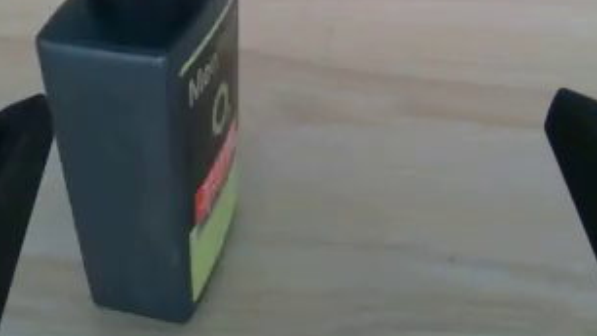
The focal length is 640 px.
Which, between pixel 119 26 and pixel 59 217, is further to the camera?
pixel 59 217

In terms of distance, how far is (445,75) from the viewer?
328 millimetres

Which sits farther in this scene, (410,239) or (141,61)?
(410,239)

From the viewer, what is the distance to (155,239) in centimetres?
18.5

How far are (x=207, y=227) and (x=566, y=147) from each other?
4.63 inches

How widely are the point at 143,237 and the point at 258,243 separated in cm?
6.1

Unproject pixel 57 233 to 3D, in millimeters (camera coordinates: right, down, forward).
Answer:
(-89, 24, 231)

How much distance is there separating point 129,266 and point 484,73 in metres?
0.216

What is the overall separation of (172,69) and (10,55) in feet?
0.696

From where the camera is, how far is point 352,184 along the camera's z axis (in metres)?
0.264

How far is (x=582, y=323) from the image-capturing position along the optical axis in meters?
0.222

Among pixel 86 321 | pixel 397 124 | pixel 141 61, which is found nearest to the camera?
pixel 141 61

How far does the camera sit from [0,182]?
0.305ft

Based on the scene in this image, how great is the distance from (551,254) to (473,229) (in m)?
0.029

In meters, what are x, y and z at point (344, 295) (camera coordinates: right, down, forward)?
(0.016, 0.044, 0.223)

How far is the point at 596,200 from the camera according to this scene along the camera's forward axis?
109mm

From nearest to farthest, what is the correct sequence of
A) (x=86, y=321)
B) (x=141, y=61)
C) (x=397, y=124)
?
(x=141, y=61) < (x=86, y=321) < (x=397, y=124)

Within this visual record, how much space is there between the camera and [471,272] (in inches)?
9.23

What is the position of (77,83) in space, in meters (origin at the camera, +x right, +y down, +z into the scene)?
(-0.054, -0.021, 0.152)

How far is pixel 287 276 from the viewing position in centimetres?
22.7

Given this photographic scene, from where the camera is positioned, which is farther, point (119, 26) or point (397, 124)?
point (397, 124)

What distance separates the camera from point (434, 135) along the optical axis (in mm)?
292

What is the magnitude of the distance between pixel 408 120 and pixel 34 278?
0.574 feet
